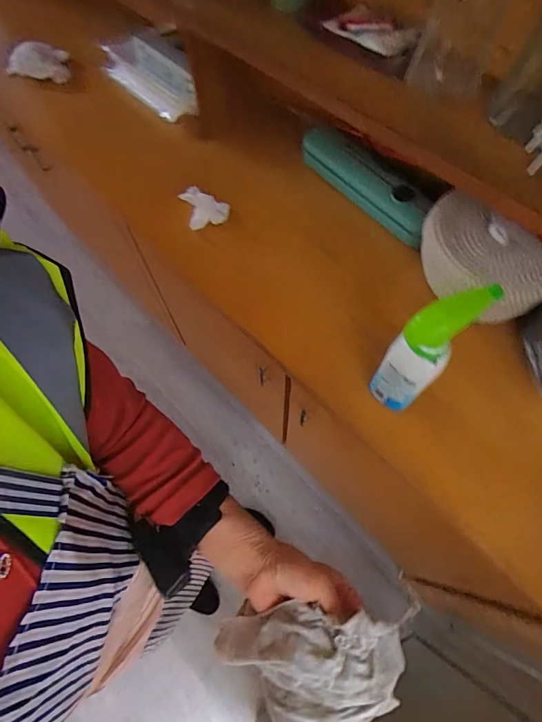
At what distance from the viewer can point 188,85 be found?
2.585 ft

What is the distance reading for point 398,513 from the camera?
1.142 m

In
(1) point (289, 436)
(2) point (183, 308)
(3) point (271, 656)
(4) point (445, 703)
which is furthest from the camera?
(1) point (289, 436)

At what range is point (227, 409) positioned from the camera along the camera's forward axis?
134.8 centimetres

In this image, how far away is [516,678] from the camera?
25.64 inches

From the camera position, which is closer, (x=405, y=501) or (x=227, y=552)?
(x=227, y=552)

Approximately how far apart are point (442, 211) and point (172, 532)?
541mm

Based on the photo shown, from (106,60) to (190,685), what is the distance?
5.281 feet

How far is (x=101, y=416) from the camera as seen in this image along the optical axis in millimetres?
336

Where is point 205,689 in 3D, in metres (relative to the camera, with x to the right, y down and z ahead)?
(-0.180, 0.901, 1.057)

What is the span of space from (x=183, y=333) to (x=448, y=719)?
3.479ft

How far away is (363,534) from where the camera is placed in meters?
1.190

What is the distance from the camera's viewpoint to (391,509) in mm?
1149

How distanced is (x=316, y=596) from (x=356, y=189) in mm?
647

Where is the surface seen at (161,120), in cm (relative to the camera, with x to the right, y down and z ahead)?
(-24.2, -53.1, 85.0)

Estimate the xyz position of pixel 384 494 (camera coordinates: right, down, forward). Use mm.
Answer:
(337, 396, 1145)

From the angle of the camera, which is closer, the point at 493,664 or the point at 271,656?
the point at 271,656

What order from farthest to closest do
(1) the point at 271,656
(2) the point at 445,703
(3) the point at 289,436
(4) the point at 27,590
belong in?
1. (3) the point at 289,436
2. (2) the point at 445,703
3. (1) the point at 271,656
4. (4) the point at 27,590

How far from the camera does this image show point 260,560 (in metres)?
0.354

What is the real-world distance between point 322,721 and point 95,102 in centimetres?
123.0

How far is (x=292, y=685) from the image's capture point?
1.045ft

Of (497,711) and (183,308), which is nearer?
(497,711)

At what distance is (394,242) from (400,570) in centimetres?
95.6
